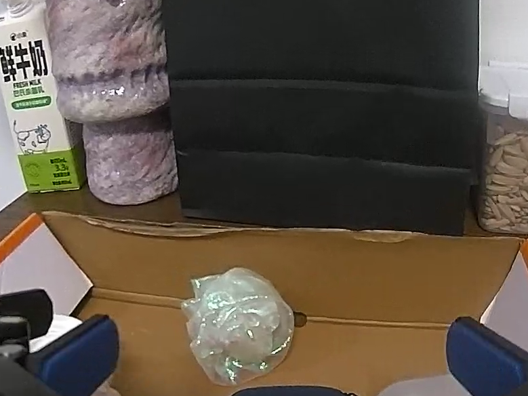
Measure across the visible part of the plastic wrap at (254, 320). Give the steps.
Physical size: about 6.1 cm
Edges: (190, 339), (291, 310)
Size in the image = sqrt((291 - 190)^2 + (339 - 310)^2) = 105 px
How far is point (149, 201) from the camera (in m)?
0.50
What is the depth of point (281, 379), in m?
0.29
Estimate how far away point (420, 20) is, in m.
0.34
